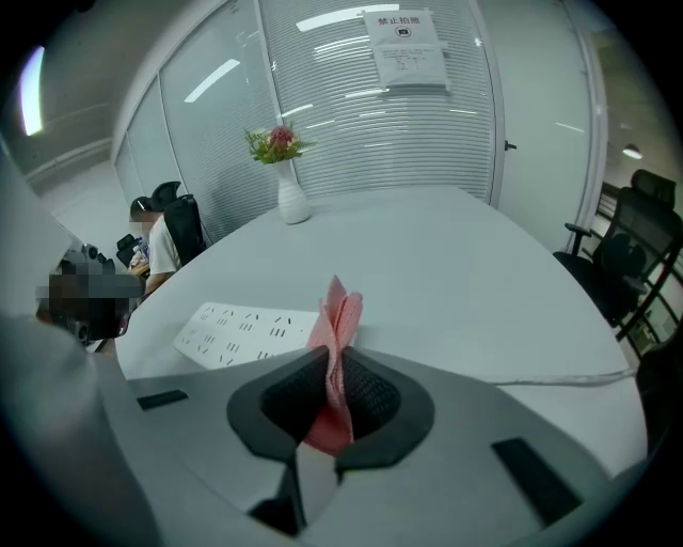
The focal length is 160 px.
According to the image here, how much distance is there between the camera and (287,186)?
473 millimetres

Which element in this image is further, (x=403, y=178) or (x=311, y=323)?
(x=403, y=178)

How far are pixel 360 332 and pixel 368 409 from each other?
0.302 feet

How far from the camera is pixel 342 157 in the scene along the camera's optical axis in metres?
0.774

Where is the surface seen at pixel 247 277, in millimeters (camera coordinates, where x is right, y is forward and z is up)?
(-182, 300, -19)

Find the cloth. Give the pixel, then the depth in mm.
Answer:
(337, 341), 98 mm

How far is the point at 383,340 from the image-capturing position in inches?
5.86

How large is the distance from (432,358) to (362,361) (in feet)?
0.287

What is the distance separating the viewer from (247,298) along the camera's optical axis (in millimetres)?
244

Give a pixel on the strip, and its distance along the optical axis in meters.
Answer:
[252, 331], 0.152 meters

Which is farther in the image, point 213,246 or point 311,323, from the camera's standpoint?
point 213,246

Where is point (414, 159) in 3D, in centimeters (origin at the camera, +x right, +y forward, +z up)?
(40.1, 69.6, 56.1)

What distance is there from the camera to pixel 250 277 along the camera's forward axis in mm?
297

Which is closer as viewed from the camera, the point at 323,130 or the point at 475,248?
the point at 475,248

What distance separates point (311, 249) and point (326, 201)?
50.7cm

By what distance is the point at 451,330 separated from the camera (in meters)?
0.138

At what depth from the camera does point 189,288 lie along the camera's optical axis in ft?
1.024

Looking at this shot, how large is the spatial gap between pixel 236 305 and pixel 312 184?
2.831ft

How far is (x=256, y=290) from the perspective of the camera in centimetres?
25.8

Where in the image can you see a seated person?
[168,240]
